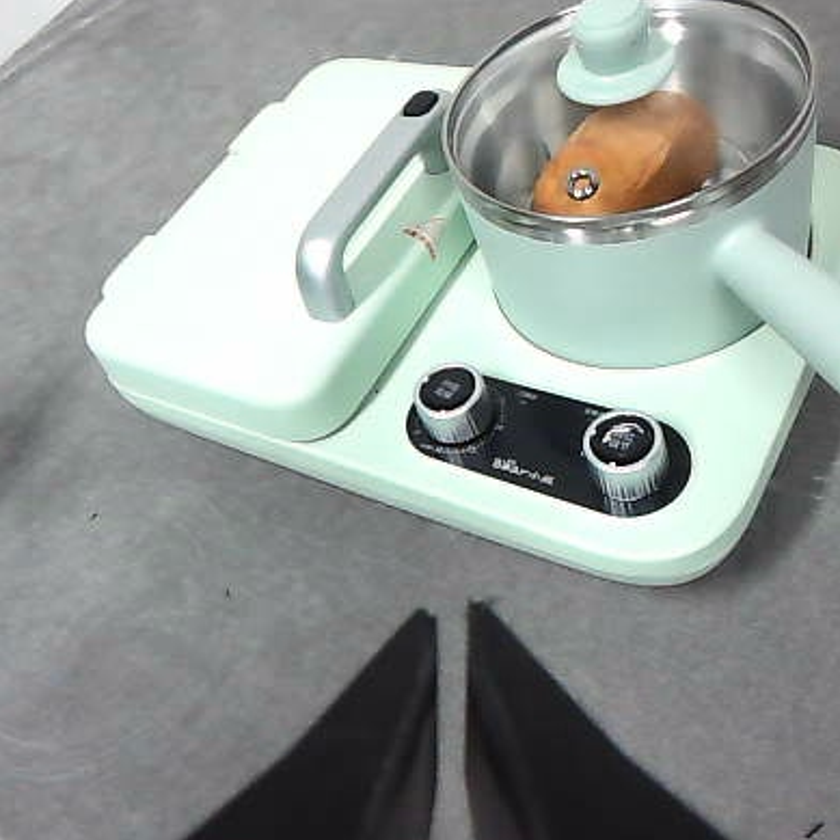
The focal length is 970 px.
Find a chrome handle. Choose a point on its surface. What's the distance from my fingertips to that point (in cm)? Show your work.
Where the fingertips would meet: at (454, 641), depth ≈ 12.3 cm
Chrome handle: at (413, 130), depth ≈ 47.4 cm
Ahead = object depth − fingertip depth = 47.4 − 12.3 = 35.1 cm
Right of the fingertips ≈ -1.7 cm
Down from the fingertips ≈ -16.5 cm
Total distance = √(ahead² + right² + down²) = √(35.1² + (-1.7)² + (-16.5)²) = 38.8 cm
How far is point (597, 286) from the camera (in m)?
0.399
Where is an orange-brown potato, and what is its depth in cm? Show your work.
Pixel: (648, 150)
Edges: (536, 183), (716, 131)
Span in the image = √((716 − 536)² + (183 − 131)²) = 187 px
Real span ≈ 8.0 cm
Distance = focal length × real span ÷ span in the image = 970 × 8.0 ÷ 187 = 41.5 cm
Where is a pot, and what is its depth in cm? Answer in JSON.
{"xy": [657, 286], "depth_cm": 39.4}
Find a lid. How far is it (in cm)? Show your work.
Pixel: (711, 44)
Edges: (454, 170), (808, 52)
Span in the image = √((808 − 454)² + (170 − 52)²) = 373 px
Real span ≈ 15.2 cm
Distance = focal length × real span ÷ span in the image = 970 × 15.2 ÷ 373 = 39.5 cm
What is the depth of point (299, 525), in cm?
50.6
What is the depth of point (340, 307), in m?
0.457
